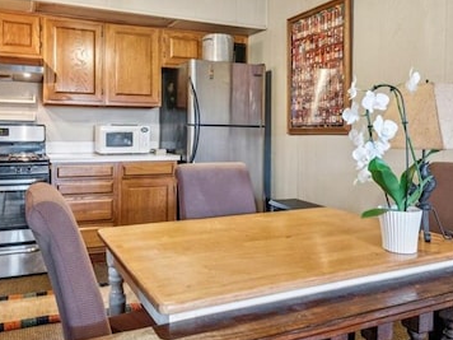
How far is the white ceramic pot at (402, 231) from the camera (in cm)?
117.6
